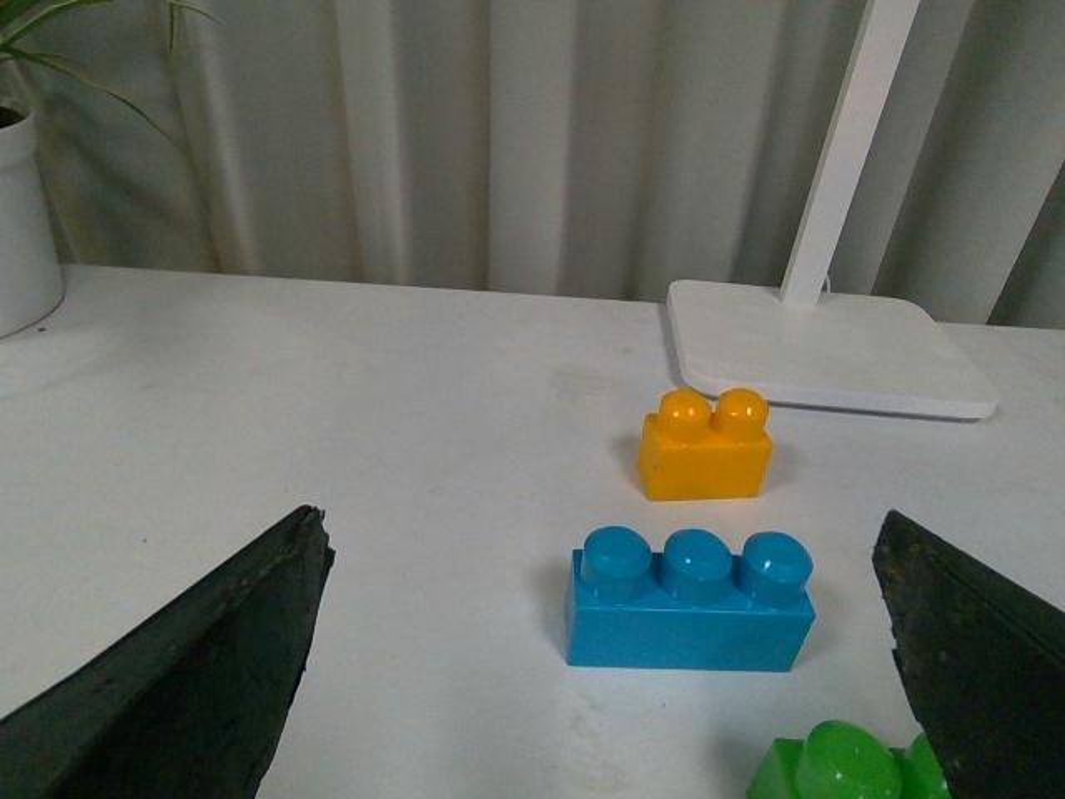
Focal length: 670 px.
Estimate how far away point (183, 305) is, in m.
0.545
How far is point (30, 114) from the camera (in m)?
0.466
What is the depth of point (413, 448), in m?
0.403
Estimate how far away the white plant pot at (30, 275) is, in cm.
48.5
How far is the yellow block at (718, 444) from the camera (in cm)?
35.6
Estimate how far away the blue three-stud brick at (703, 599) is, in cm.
26.7
